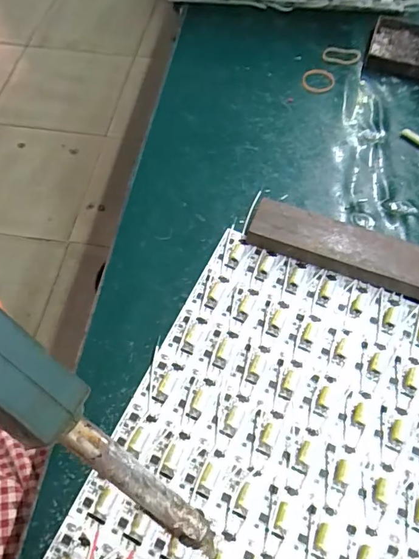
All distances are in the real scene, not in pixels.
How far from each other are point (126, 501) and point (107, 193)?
1.066m

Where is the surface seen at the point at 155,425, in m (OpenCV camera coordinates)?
(-0.032, 0.086, 0.256)

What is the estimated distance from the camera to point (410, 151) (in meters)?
0.362

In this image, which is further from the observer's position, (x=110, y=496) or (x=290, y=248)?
(x=290, y=248)

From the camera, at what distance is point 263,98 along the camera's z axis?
386 mm

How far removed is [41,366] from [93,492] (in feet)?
0.385

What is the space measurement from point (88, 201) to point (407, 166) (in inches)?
40.00

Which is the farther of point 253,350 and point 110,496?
point 253,350

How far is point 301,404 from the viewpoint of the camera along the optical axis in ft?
0.865

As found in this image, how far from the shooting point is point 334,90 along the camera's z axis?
39.6 centimetres

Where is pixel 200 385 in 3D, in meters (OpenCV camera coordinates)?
(-0.006, 0.065, 0.268)

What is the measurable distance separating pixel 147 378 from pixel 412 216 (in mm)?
232

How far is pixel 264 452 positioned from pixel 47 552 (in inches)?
5.00

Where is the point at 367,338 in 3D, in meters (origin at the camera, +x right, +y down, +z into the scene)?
(0.103, 0.039, 0.284)

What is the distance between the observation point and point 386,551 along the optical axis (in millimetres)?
228

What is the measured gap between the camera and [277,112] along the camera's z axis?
0.380 meters

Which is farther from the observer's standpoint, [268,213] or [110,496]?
[268,213]

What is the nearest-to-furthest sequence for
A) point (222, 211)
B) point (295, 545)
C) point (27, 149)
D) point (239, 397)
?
point (295, 545), point (239, 397), point (222, 211), point (27, 149)

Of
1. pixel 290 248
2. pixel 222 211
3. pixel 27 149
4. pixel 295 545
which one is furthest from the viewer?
pixel 27 149

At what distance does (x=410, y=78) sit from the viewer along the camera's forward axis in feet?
1.306

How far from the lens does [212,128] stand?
373 millimetres

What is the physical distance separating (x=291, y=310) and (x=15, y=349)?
0.184 m

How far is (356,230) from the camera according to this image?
1.000 feet
